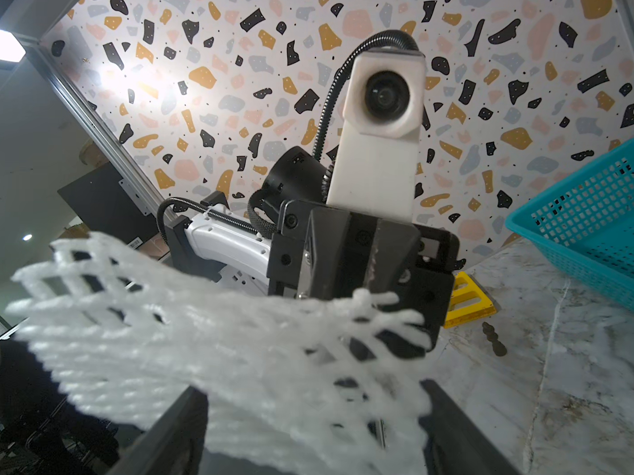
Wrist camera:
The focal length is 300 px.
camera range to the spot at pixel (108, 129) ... 707 millimeters
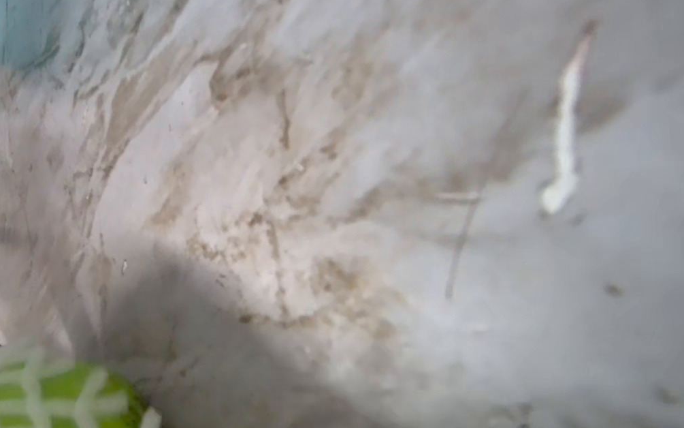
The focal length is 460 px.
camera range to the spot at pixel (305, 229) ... 84 millimeters
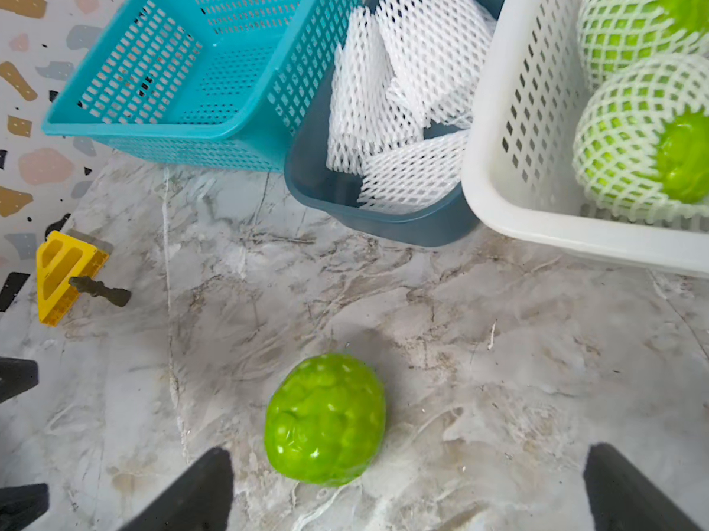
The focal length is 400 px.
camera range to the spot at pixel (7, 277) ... 659 millimeters
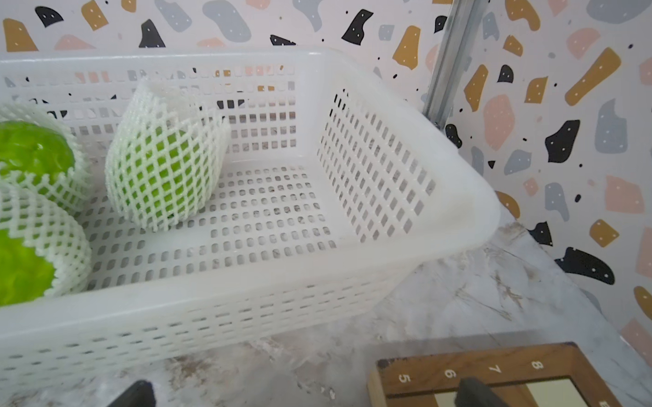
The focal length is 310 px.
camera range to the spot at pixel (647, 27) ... 277 millimeters
